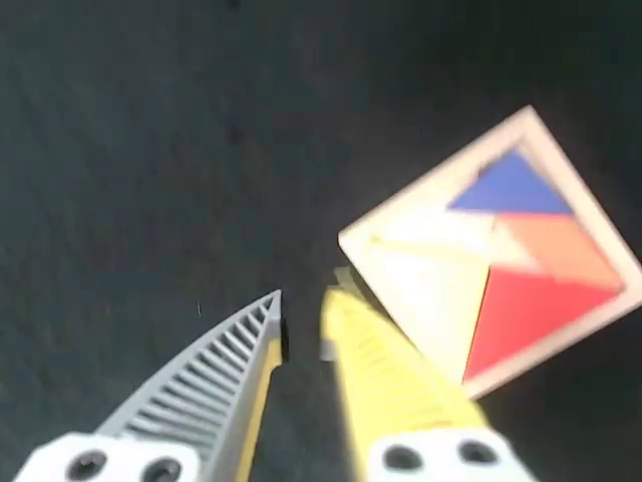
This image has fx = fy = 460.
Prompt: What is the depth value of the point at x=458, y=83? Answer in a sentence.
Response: I'd estimate 241mm.

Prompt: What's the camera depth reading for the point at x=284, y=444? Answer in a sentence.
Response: The camera is 277mm from the point at x=284, y=444.

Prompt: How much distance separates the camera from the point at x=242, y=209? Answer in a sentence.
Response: It's about 259mm away.

